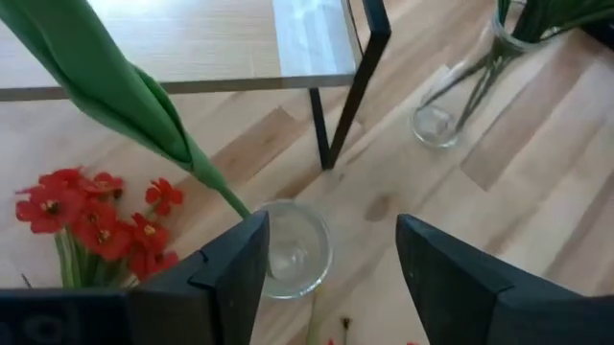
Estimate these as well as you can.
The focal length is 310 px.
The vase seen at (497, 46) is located 21 cm from the end effector's fingertips.
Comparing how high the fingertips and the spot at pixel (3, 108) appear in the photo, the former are lower.
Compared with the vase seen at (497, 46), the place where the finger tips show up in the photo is lower.
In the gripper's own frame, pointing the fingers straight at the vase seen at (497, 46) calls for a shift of 13 cm right and 7 cm up.
